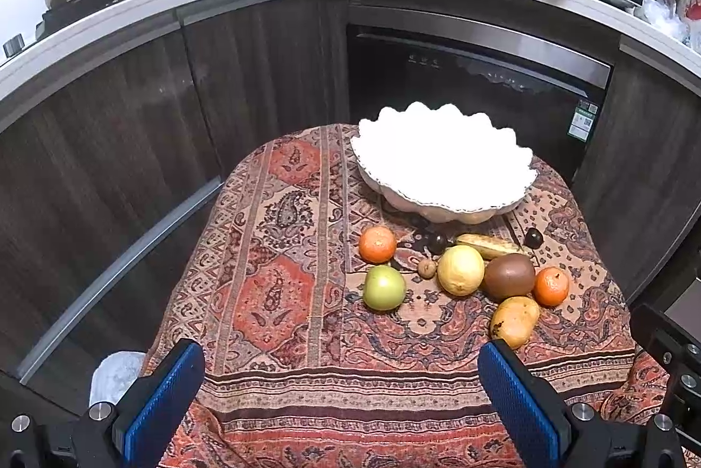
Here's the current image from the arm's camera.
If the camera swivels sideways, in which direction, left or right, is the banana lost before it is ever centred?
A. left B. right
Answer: A
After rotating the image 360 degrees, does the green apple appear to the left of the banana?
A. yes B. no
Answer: A
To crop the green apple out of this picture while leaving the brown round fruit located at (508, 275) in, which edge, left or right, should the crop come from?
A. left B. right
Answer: A
